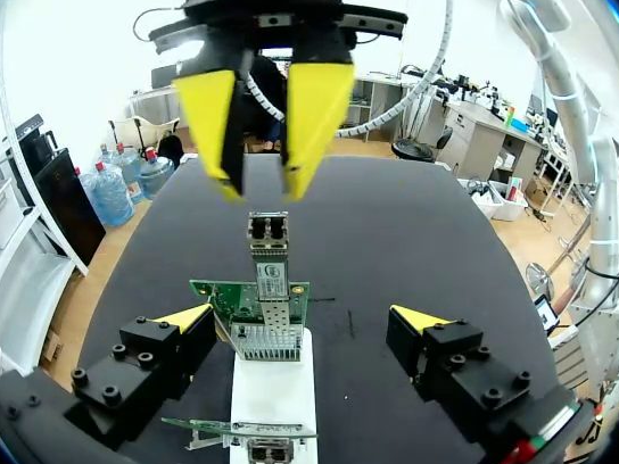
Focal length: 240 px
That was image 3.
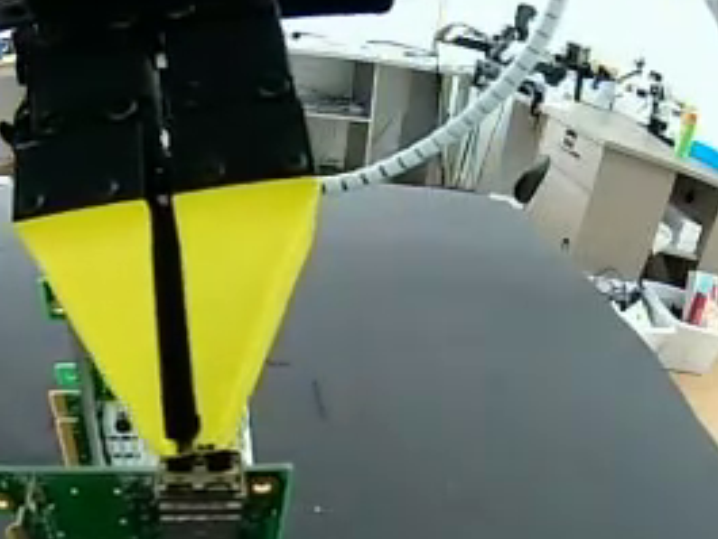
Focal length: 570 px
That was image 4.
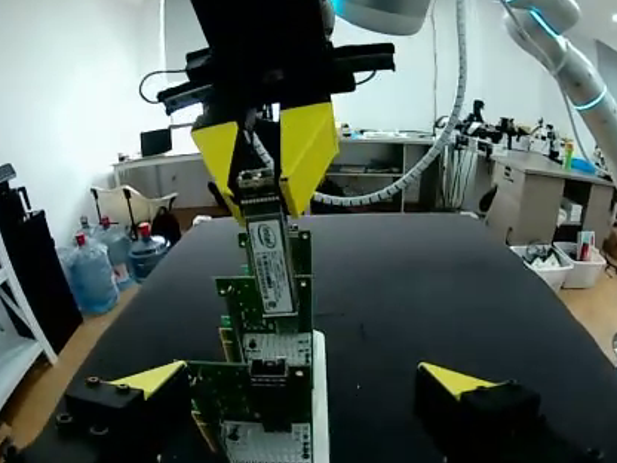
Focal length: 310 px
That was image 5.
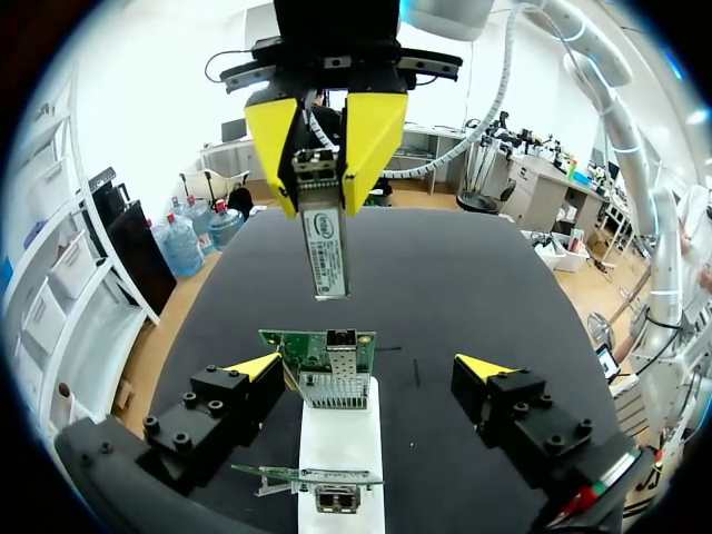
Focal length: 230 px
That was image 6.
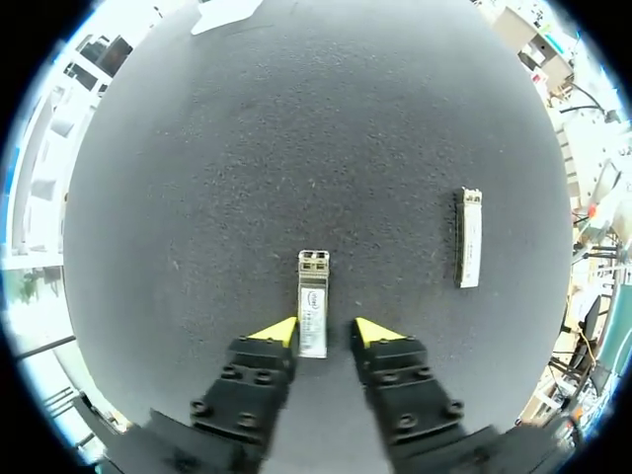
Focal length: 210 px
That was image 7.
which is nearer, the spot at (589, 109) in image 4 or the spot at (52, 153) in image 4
spot at (52, 153) in image 4

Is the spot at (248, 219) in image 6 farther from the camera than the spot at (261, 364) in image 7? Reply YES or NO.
YES

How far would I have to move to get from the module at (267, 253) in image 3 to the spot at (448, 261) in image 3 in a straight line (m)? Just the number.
0.336

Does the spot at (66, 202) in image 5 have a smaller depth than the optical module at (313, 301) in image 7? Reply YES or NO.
NO

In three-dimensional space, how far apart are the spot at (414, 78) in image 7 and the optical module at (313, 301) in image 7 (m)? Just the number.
0.158

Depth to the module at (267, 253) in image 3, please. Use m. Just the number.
0.103

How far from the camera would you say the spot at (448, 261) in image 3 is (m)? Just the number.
0.335

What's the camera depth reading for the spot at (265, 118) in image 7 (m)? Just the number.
0.102

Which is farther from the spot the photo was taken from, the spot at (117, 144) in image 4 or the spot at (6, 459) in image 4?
spot at (6, 459) in image 4

